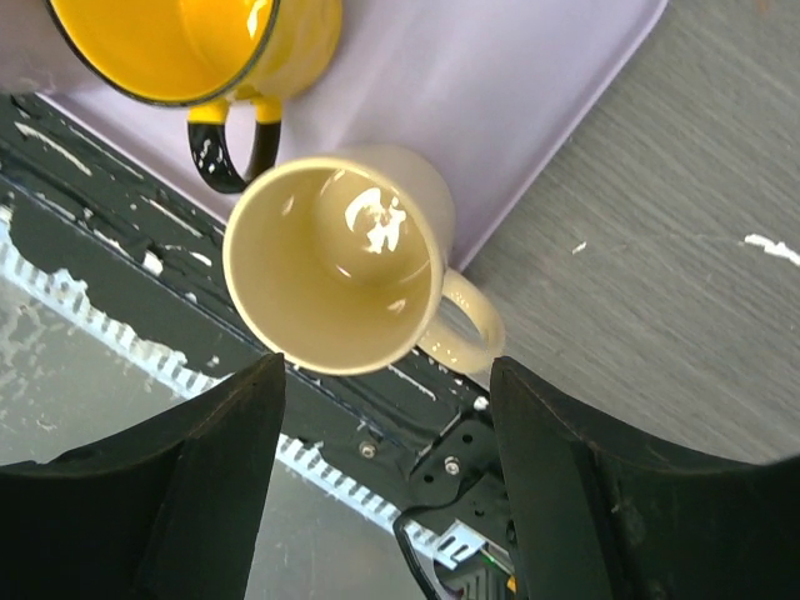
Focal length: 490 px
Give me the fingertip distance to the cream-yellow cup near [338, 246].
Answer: 0.104 m away.
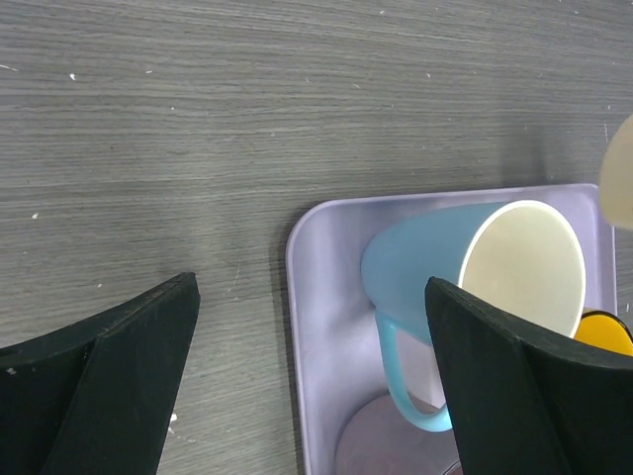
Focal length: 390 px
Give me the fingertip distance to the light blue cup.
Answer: 0.123 m away.
